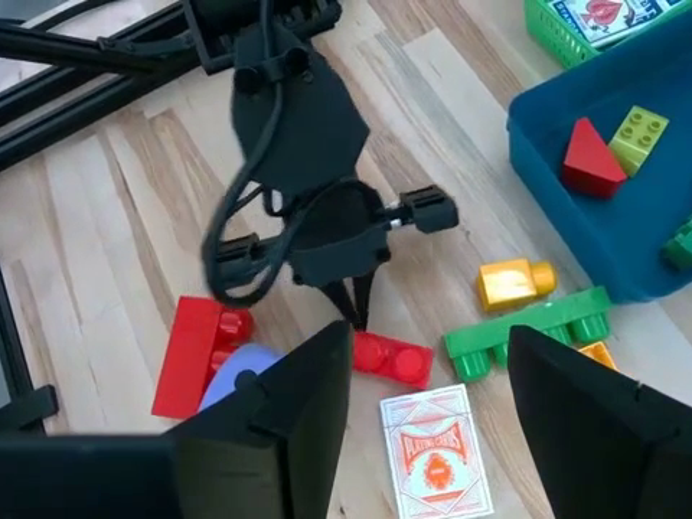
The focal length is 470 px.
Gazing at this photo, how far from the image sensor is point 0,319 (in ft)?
1.511

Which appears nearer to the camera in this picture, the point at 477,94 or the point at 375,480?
the point at 375,480

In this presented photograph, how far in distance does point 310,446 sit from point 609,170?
375 millimetres

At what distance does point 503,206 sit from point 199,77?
13.59 inches

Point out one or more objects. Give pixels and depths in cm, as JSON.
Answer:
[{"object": "white card", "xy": [428, 446], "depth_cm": 33.8}]

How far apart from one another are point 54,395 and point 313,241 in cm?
30.0

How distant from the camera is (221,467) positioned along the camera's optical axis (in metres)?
0.043

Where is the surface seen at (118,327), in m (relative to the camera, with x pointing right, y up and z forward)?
(-0.202, -0.061, 0.436)

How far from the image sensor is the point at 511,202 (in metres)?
0.403

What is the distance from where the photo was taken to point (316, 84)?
0.730 feet

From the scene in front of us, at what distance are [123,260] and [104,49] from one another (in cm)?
19.8

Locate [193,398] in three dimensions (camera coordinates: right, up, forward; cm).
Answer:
(-11.6, -10.7, 36.9)

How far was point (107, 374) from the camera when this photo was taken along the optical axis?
423 mm

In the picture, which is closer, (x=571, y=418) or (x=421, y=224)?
(x=571, y=418)

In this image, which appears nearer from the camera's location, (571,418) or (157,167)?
(571,418)

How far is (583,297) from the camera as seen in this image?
1.102 feet

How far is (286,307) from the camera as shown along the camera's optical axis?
0.411 meters

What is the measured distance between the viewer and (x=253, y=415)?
0.210ft
